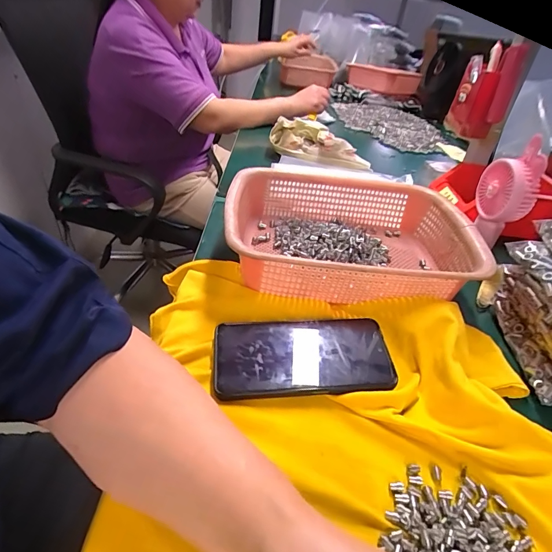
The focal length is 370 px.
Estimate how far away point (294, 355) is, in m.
0.340
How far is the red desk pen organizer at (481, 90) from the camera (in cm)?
60.4
